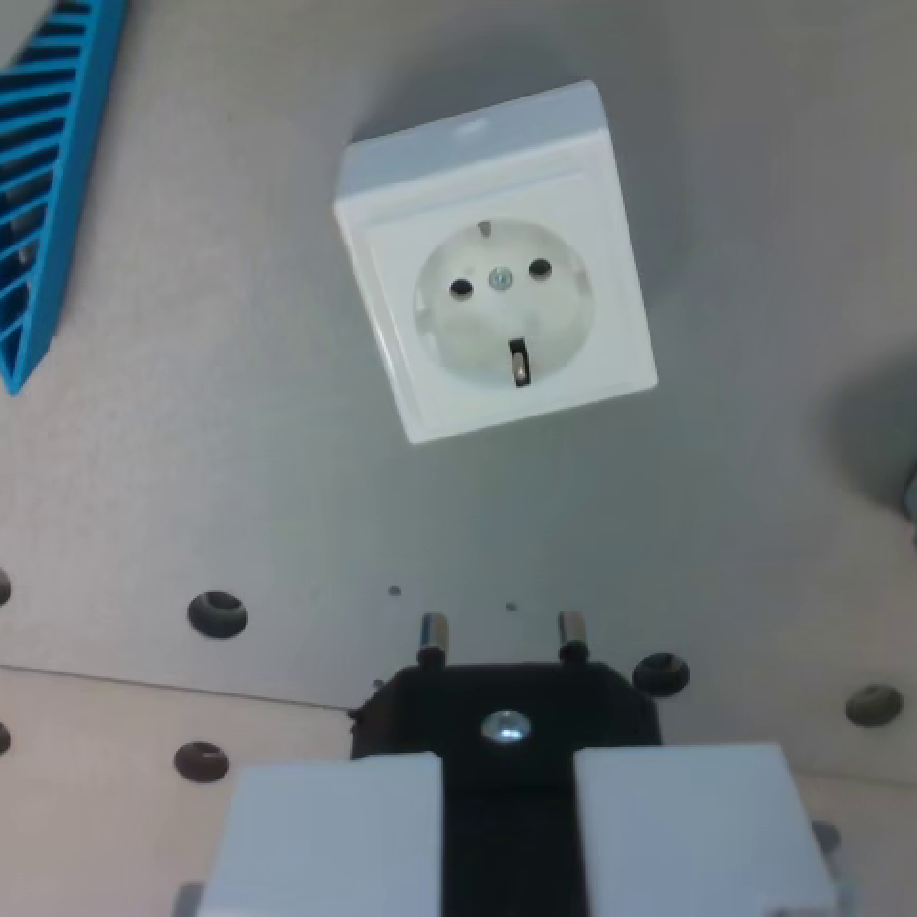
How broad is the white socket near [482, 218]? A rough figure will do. 6 cm
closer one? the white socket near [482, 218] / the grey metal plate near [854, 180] the white socket
